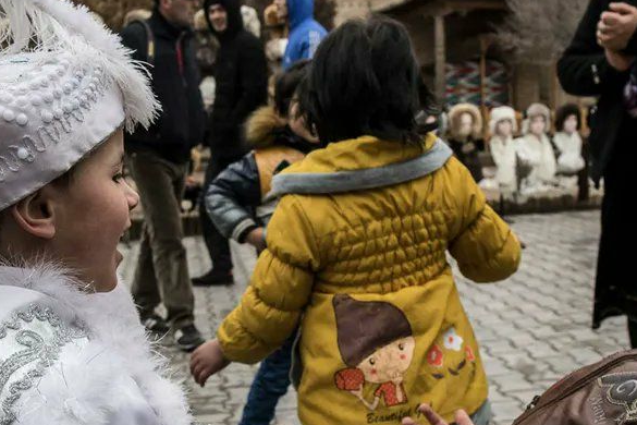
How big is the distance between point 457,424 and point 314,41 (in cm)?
396

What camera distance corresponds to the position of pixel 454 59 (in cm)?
2897

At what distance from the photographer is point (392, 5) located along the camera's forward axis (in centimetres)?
2544

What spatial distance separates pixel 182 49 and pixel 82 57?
478 cm

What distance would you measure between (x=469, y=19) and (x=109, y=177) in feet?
92.2

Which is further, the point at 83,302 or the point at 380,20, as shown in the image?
the point at 380,20

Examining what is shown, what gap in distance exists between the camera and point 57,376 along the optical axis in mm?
1081

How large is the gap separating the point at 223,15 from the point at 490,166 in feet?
35.0

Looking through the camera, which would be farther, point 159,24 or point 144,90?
point 159,24

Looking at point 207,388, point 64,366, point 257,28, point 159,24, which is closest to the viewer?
point 64,366

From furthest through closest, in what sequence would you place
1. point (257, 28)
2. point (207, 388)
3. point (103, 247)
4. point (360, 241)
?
point (257, 28)
point (207, 388)
point (360, 241)
point (103, 247)

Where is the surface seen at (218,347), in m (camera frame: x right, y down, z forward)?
(-0.28, 0.38, 2.38)

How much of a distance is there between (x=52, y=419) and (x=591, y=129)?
111 inches

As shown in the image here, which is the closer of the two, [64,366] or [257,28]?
[64,366]

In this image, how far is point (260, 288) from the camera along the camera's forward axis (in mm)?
2198

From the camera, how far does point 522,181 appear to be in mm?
12104

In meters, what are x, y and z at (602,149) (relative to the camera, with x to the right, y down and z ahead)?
(1.08, -0.24, 3.18)

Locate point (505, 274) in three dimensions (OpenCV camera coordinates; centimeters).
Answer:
(56, 18, 247)

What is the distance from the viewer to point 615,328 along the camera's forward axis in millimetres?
5844

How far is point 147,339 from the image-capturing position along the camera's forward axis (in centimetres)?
145

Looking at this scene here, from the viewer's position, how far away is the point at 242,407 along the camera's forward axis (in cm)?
455

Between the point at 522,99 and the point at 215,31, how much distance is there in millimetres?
23957

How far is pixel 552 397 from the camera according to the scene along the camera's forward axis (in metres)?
1.40
